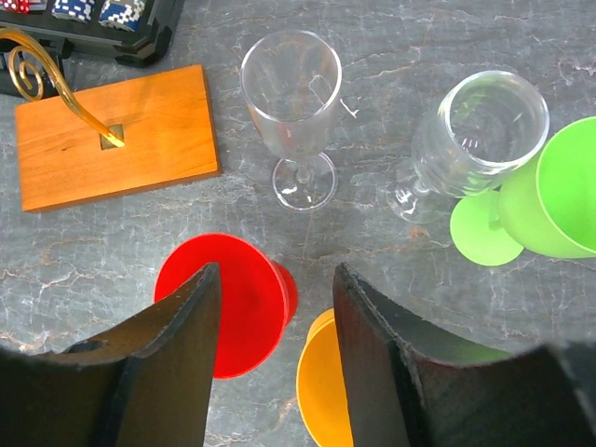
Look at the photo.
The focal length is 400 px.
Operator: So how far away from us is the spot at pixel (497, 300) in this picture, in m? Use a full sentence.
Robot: The spot at pixel (497, 300) sits 0.391 m from the camera.
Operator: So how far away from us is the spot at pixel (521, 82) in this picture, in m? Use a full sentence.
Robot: The spot at pixel (521, 82) sits 0.236 m from the camera.
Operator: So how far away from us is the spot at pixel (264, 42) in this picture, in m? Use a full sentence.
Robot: The spot at pixel (264, 42) sits 0.212 m from the camera.
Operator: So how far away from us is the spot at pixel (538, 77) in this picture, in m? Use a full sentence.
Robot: The spot at pixel (538, 77) sits 0.424 m from the camera.
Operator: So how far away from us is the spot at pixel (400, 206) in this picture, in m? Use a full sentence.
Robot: The spot at pixel (400, 206) sits 0.409 m from the camera.
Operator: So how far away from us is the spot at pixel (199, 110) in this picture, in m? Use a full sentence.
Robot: The spot at pixel (199, 110) sits 0.412 m from the camera.
